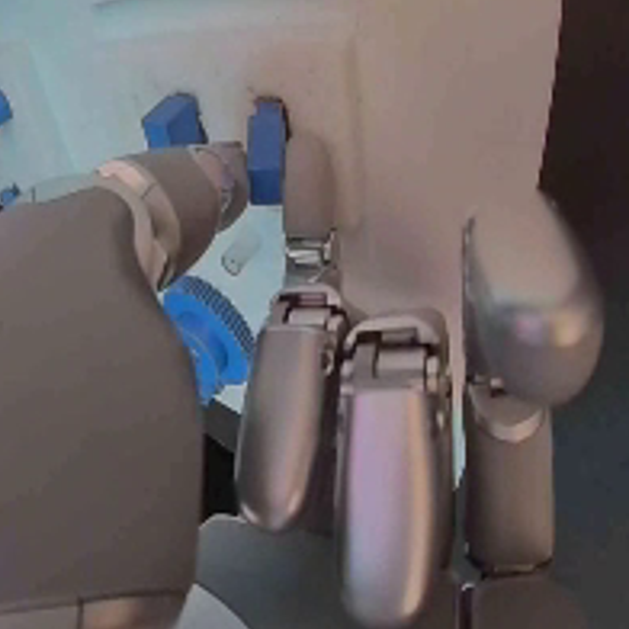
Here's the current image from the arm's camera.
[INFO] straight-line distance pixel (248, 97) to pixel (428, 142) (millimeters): 55
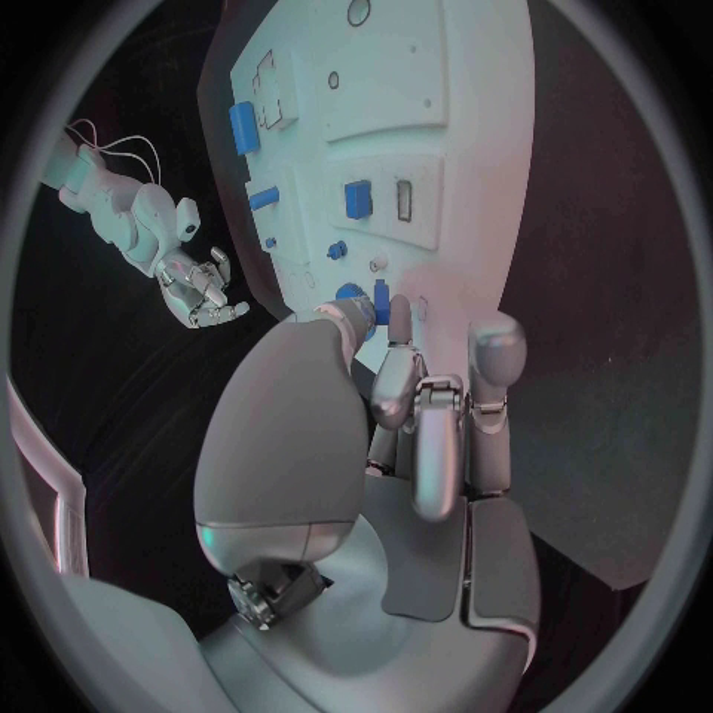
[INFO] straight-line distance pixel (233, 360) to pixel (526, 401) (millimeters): 1087
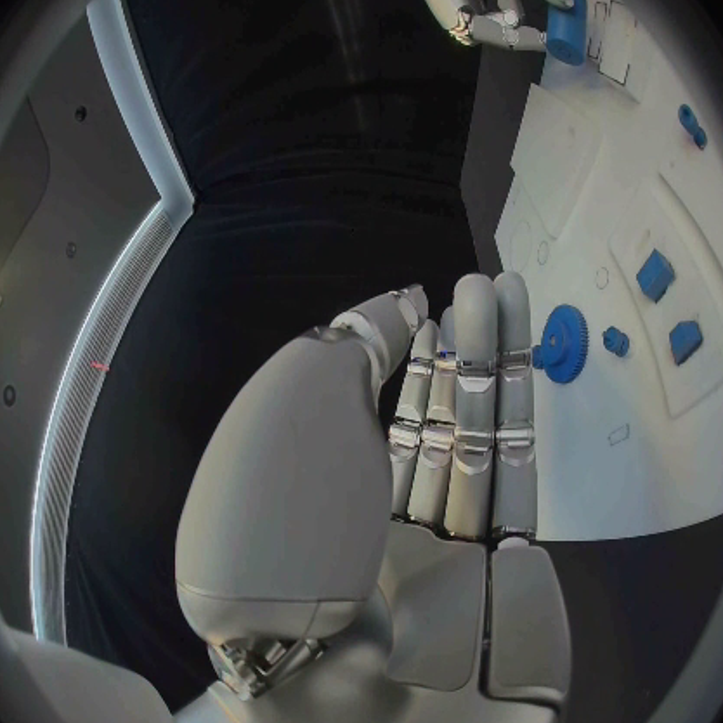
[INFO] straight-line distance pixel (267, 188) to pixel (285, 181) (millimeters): 110
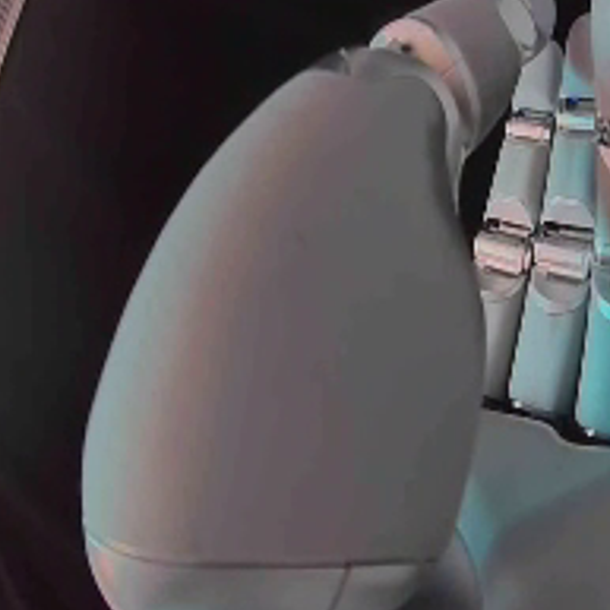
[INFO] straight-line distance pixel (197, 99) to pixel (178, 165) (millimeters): 119
